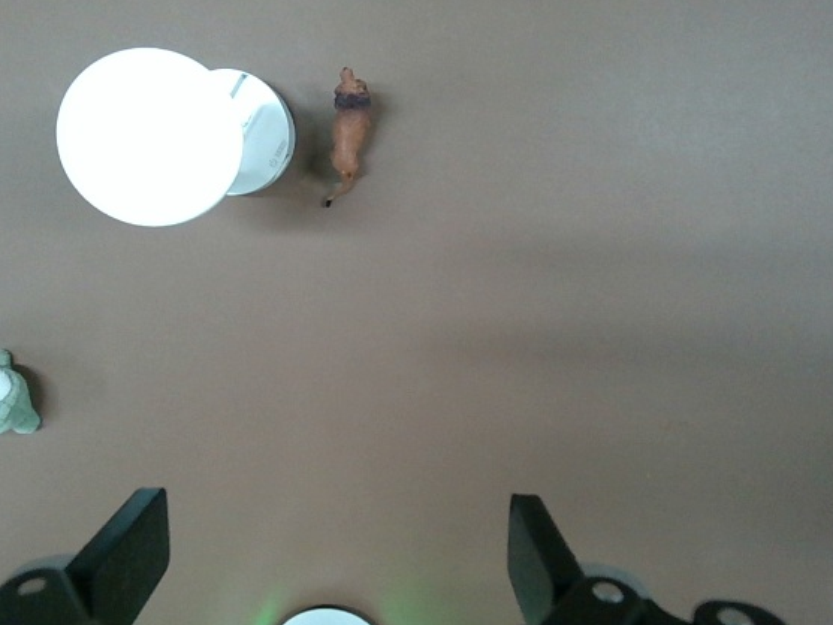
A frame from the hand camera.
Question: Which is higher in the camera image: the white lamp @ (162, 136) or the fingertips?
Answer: the white lamp @ (162, 136)

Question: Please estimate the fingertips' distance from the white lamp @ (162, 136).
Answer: 30.1 centimetres

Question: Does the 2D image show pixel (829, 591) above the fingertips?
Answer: no

